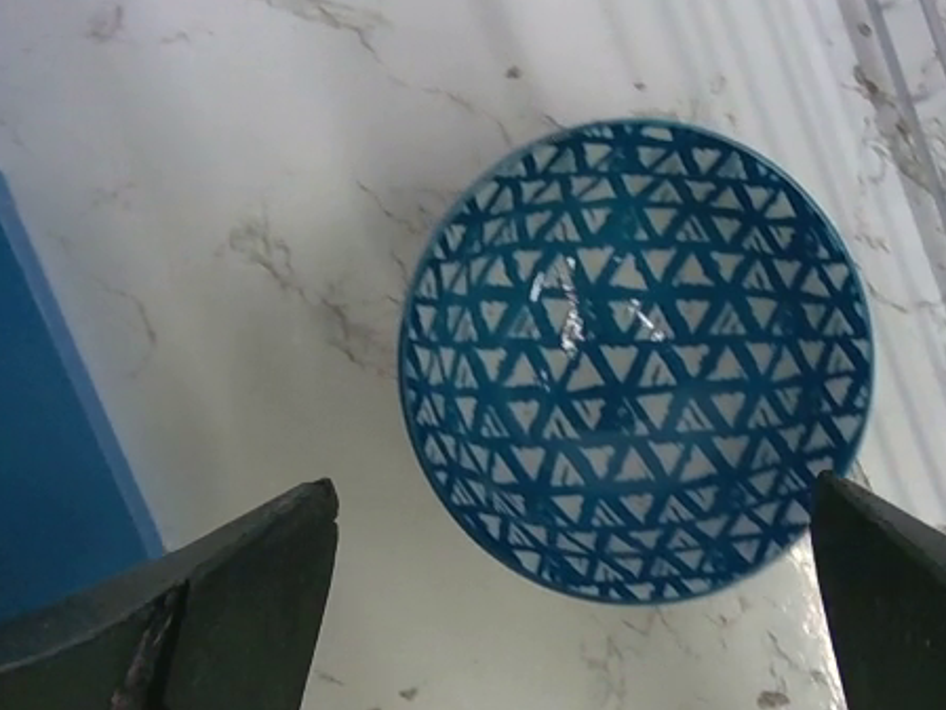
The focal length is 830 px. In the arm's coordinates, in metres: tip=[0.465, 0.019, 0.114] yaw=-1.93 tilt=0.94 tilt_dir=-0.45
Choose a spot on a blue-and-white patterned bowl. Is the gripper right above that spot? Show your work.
Blue-and-white patterned bowl: at (635, 350)
Going straight down, the gripper lands at: (536, 479)
Gap right in the picture ≈ 0.030 m
Gap up in the picture ≈ 0.038 m
Picture right, in the arm's axes = (cos(yaw), sin(yaw)) = (cos(-1.93), sin(-1.93)) = (-0.352, -0.936)
Picture up, in the arm's axes = (-sin(yaw), cos(yaw)) = (0.936, -0.352)
Move = gap right × picture right + gap up × picture up = 0.030 × (-0.352, -0.936) + 0.038 × (0.936, -0.352) = (0.025, -0.041) m
Target = tip + move = (0.465, 0.019) + (0.025, -0.041) = (0.490, -0.022) m
Distance to move = √(0.025² + (-0.041)²) = 0.048 m
Lined up (within 0.02 m)? 0.048 ≥ 0.02, so no
